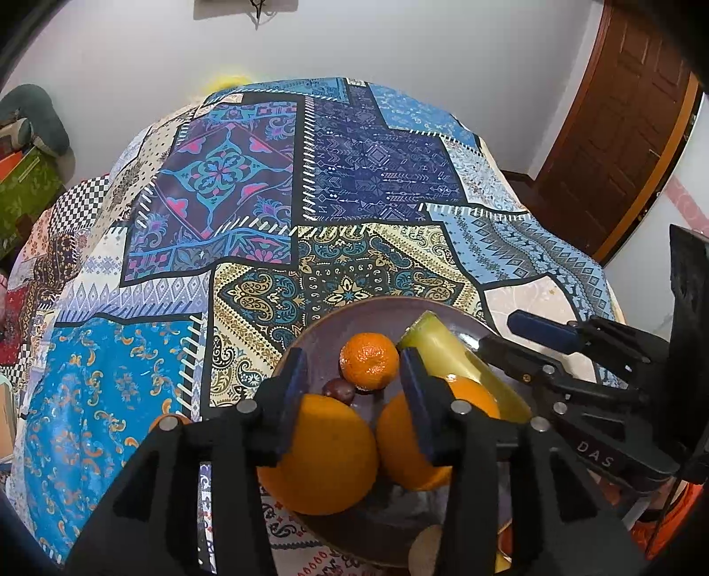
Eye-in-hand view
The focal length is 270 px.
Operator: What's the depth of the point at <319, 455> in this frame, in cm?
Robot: 9.8 cm
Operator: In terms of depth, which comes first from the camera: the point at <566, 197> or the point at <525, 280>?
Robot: the point at <525, 280>
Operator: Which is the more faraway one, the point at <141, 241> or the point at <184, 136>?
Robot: the point at <184, 136>
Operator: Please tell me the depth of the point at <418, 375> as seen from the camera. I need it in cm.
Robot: 9.4 cm
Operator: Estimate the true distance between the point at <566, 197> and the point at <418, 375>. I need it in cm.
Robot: 215.9 cm
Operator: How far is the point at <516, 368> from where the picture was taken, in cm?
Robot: 12.0 cm
